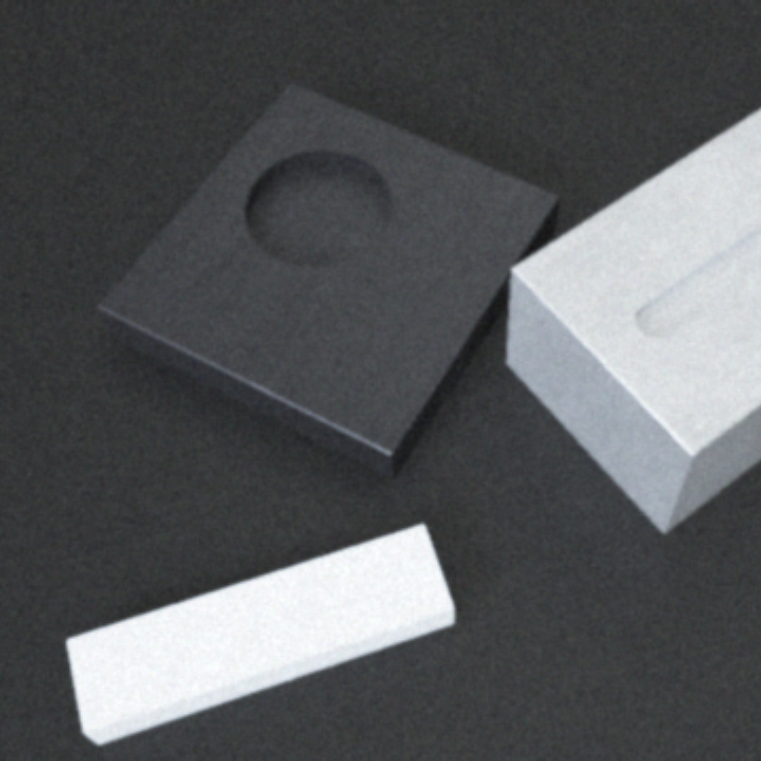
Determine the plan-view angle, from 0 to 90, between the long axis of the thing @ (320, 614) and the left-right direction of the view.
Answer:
17 deg
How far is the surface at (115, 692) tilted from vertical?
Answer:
90 deg
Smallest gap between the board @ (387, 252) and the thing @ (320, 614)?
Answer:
0.025 meters
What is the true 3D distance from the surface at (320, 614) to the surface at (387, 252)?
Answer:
0.133 meters
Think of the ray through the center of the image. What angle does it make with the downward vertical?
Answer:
30 deg
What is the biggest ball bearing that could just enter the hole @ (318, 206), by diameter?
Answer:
0.054 meters
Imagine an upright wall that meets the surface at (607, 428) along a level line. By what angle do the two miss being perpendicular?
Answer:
90 deg
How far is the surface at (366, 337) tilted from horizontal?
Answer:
0 deg
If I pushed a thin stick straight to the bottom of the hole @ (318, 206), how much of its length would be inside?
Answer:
0.008 meters
